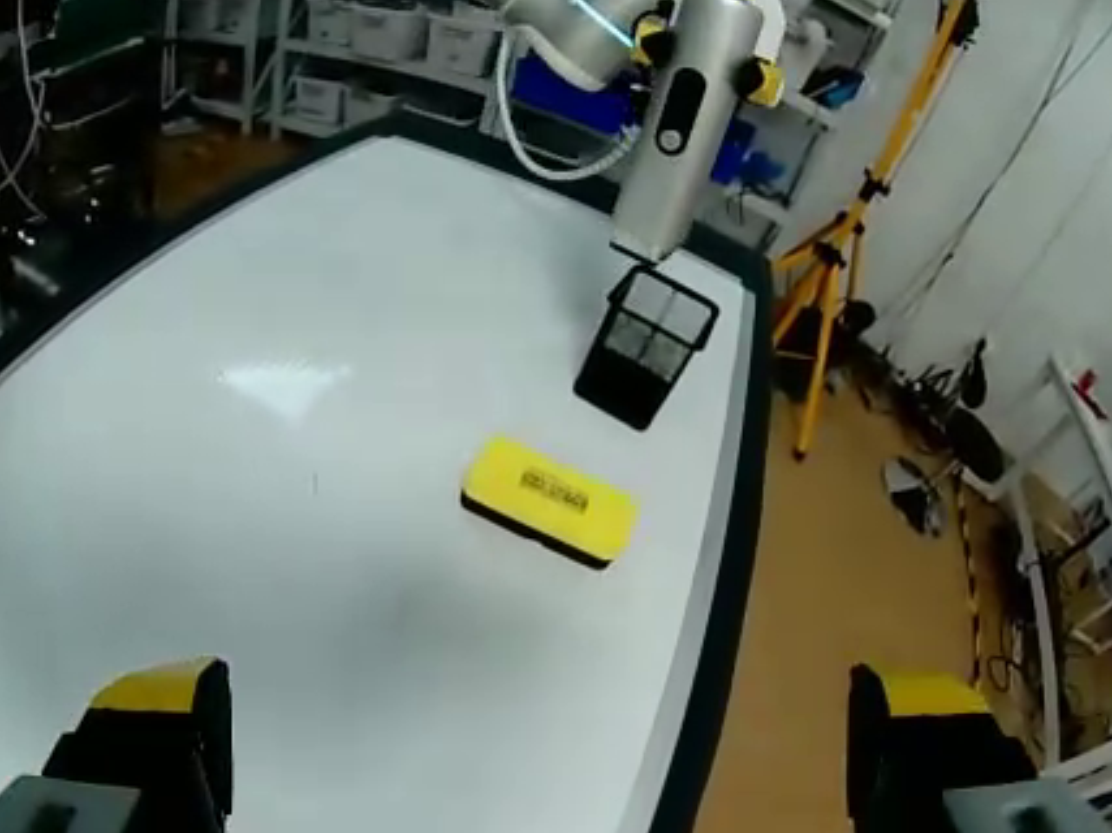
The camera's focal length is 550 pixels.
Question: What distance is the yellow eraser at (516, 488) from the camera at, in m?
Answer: Its depth is about 0.345 m.

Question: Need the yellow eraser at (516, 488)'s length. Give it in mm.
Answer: I'd put the yellow eraser at (516, 488) at 107 mm.

